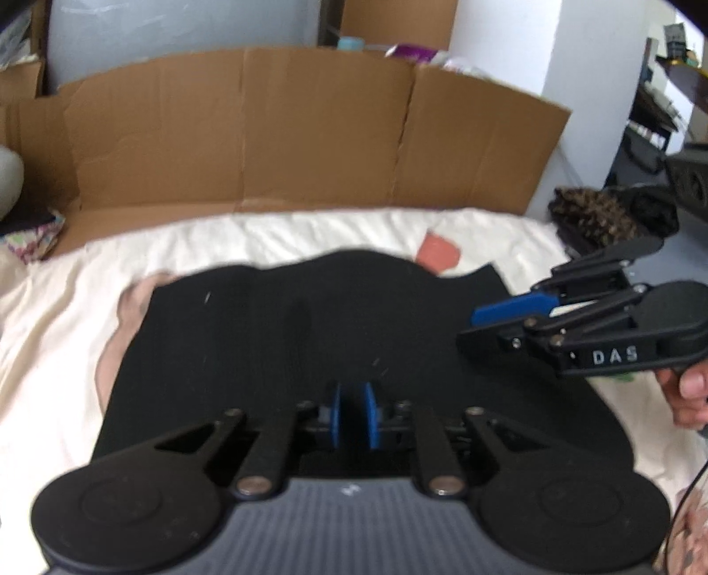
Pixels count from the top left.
- For this image, determine the depth of the black garment at pixel (310,335). I need it in metres.
= 0.192
- For this image, determine the depth of the flattened cardboard wall at pixel (265,132). I need it in metres.
= 0.374
- For this image, determine the depth of the spot at pixel (371,306). I need it in metres.
= 0.213
- For this image, determine the depth of the spot at pixel (137,184). I need it in metres.
= 0.384
- For this image, determine the depth of the spot at pixel (378,93). I need it in metres.
= 0.346
